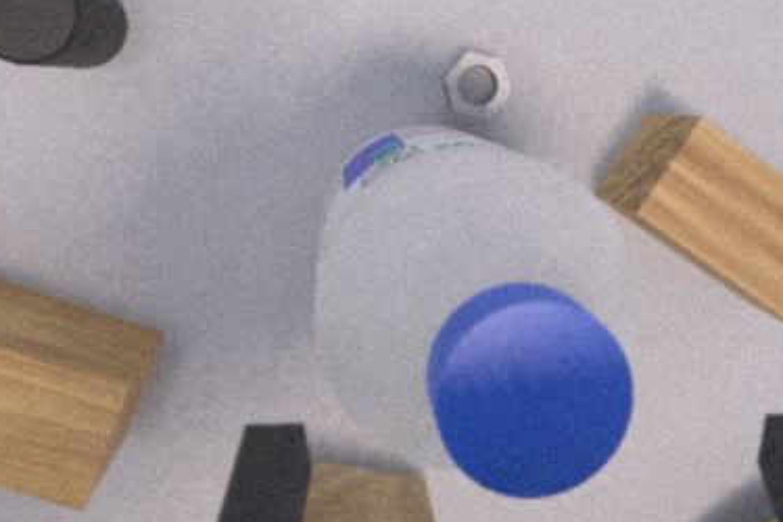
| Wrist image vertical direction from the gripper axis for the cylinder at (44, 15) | up |
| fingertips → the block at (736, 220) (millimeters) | 154 |
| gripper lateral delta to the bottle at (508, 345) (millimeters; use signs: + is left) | +3 |
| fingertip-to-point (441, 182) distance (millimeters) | 58 |
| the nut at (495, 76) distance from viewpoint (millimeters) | 283 |
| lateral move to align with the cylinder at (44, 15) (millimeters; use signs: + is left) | +114 |
